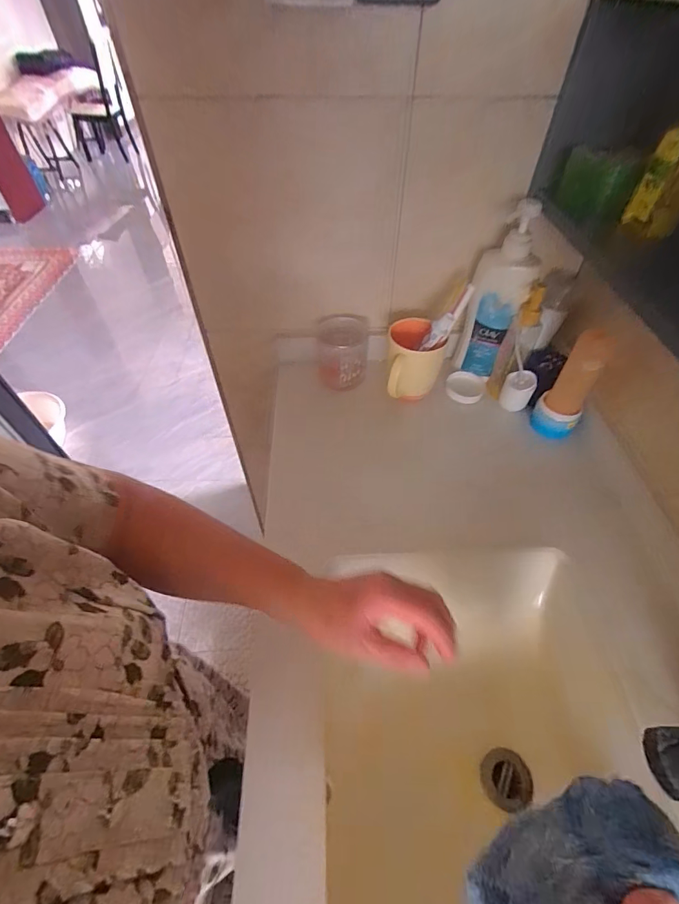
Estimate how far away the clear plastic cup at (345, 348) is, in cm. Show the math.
Endpoints: (342, 314), (342, 391)
True size ~ 12.5 cm
Size in pixels = 391 - 314 = 77 px
Focal length ~ 400 px
Distance = focal length * true size / size in pixels = 400 * 12.5 / 77 = 64.9 cm
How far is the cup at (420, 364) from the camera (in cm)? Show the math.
Endpoints: (416, 317), (416, 400)
True size ~ 12.8 cm
Size in pixels = 400 - 317 = 83 px
Distance = focal length * true size / size in pixels = 400 * 12.8 / 83 = 61.7 cm
